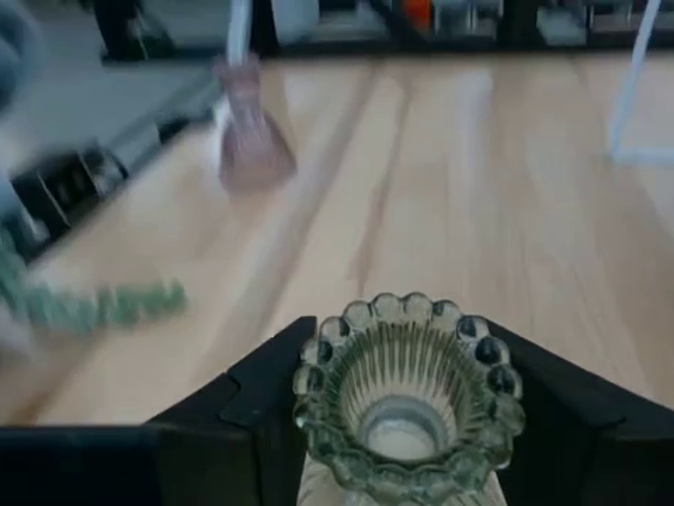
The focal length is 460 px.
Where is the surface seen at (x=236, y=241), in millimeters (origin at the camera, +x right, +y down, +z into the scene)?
(-71, -8, 322)

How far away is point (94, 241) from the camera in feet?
1.104

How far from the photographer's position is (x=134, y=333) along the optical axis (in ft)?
0.843

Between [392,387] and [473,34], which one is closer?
[392,387]

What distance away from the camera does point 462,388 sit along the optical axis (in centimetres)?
7.6

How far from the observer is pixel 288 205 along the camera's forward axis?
35.4cm

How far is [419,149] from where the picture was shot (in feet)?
1.354

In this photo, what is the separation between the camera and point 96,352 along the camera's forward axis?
0.249 m

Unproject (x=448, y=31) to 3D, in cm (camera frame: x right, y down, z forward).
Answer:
(15.5, -30.7, 62.6)

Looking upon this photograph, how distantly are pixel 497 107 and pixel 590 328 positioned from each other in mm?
311

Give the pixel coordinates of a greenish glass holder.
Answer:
(405, 401)

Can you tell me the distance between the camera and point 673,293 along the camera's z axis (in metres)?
0.246

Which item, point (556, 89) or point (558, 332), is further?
point (556, 89)

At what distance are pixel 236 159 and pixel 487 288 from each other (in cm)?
22.7

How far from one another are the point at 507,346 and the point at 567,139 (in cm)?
38.2

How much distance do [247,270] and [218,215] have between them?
77 mm

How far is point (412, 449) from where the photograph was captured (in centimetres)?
7.5

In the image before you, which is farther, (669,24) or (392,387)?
(669,24)
